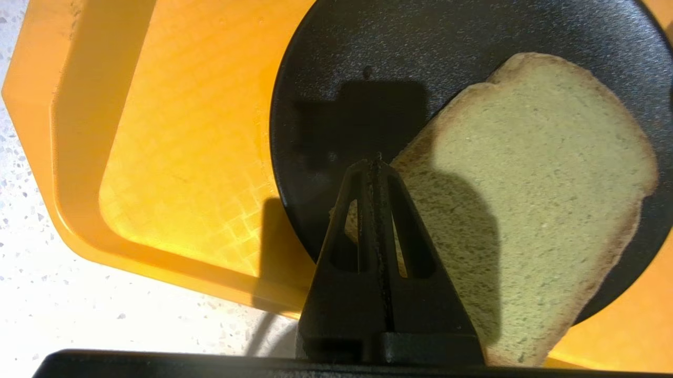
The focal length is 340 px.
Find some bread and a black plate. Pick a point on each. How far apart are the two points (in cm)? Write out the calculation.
Bread: pixel (527, 168), depth ≈ 14.2 cm
Black plate: pixel (384, 55), depth ≈ 15.8 cm
Gap in the image plane ≈ 7.8 cm
Depth gap = 15.8 − 14.2 = 1.6 cm
Distance = √(gap in the image plane² + depth gap²) = √(7.8² + 1.6²) = 8.0 cm
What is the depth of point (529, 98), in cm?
14.4
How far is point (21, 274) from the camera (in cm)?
18.0
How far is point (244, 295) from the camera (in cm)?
16.7
